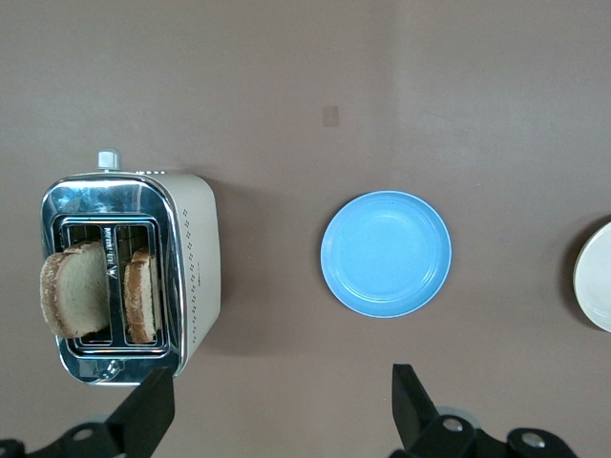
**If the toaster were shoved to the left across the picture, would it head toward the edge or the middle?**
The edge.

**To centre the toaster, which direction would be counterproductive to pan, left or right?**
Right.

